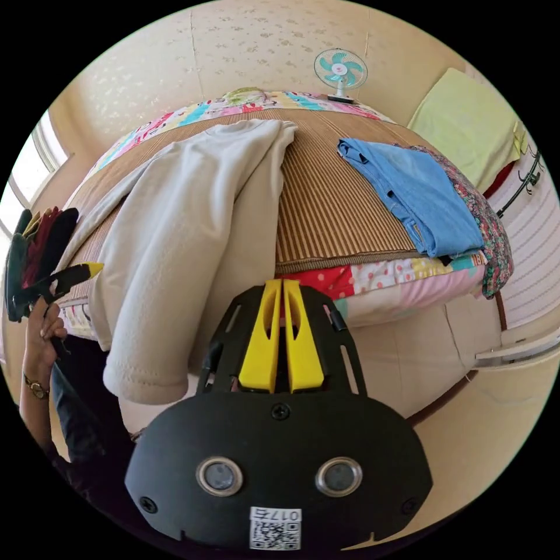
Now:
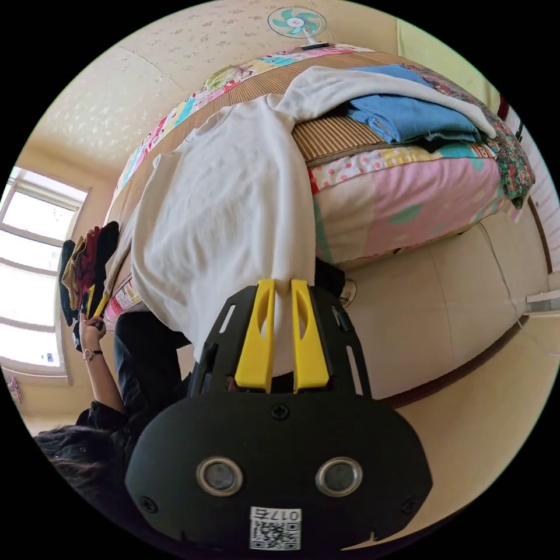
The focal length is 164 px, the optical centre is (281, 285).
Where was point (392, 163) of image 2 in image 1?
[419, 276]
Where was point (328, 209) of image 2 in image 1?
[357, 312]
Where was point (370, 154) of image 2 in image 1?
[403, 263]
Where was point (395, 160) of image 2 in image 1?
[421, 273]
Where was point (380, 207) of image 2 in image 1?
[393, 313]
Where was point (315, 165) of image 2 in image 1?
[356, 263]
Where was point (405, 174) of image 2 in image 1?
[424, 286]
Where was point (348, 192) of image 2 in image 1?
[379, 301]
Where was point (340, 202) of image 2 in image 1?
[369, 308]
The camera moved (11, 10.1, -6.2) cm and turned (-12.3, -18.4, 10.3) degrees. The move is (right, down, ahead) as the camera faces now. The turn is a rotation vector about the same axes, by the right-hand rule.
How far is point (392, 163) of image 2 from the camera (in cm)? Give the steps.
Match in image 1: (419, 276)
Lens distortion: too large to triangulate
Depth by eye ≈ 19.7 cm
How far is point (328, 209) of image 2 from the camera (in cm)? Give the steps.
Match in image 1: (357, 312)
Lens distortion: too large to triangulate
Depth by eye ≈ 25.8 cm
